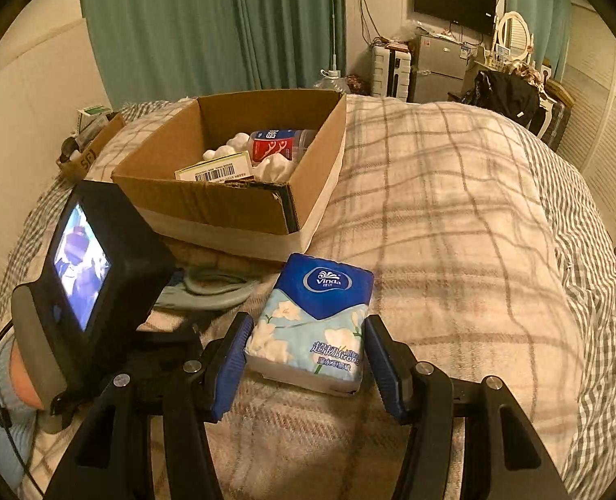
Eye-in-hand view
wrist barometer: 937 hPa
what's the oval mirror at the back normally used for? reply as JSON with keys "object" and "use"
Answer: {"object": "oval mirror", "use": "looking at your reflection"}
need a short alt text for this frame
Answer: A two-fingered gripper holds a blue and white Vinda pack above a checked bedspread.
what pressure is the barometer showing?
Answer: The wrist barometer reads 937 hPa.
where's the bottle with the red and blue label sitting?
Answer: in the large cardboard box
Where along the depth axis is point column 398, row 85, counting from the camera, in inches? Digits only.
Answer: 56.9
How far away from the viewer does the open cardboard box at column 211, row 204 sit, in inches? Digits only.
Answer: 7.1
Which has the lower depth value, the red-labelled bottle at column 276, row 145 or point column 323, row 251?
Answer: point column 323, row 251
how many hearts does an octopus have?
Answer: An octopus has three hearts.
